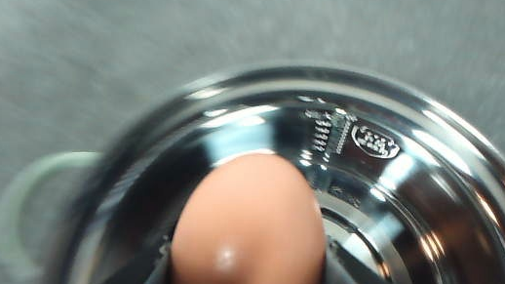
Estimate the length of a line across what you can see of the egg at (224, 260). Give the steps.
True size ≈ 4.0 cm
Edges: (171, 260), (323, 260)
Size in pixels = 323 - 171 = 152 px
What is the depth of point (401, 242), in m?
0.284
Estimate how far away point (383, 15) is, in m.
0.415
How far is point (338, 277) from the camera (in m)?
0.107
